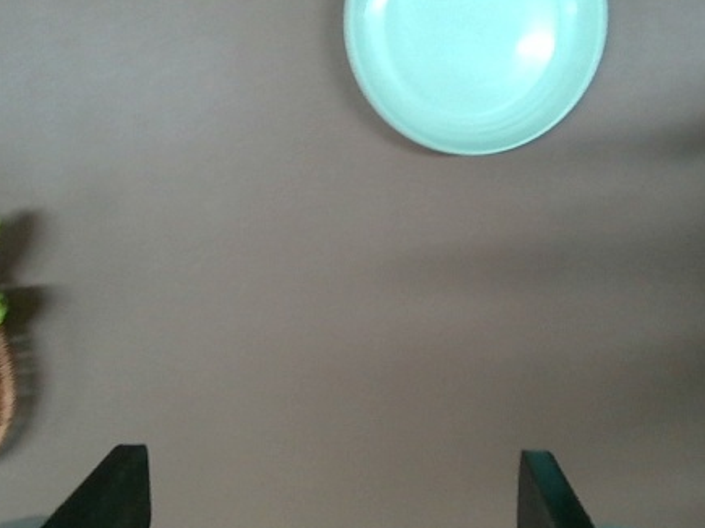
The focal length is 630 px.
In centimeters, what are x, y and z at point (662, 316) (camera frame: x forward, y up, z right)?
(55.3, -4.7, 27.8)

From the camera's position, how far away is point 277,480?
0.579 meters

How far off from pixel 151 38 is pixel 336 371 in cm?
31.2

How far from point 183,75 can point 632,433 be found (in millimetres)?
506

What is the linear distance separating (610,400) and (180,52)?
0.478 meters

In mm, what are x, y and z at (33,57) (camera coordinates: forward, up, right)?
(486, 160, -246)

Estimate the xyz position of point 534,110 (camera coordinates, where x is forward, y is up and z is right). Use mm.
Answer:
(495, 123, 146)

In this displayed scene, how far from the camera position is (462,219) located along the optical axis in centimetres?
52.7

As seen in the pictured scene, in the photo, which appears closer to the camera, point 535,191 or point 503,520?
point 535,191

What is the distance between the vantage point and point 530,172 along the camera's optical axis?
519 mm

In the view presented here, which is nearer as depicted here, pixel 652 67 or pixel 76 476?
pixel 652 67

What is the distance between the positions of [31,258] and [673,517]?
63.3 cm

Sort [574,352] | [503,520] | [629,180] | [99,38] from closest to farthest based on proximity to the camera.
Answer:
1. [99,38]
2. [629,180]
3. [574,352]
4. [503,520]

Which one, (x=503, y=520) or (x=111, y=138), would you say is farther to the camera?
(x=503, y=520)

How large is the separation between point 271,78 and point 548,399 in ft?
1.215

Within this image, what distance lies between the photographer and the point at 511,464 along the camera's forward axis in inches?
22.92

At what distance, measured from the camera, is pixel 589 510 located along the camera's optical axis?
0.597m

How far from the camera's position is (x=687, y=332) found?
0.558 m

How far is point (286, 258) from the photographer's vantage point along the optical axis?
20.87 inches

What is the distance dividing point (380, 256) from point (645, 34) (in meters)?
0.283

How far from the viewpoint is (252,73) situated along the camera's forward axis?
0.494m

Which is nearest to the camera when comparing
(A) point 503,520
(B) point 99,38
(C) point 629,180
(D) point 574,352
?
(B) point 99,38

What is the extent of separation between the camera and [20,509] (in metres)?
0.577
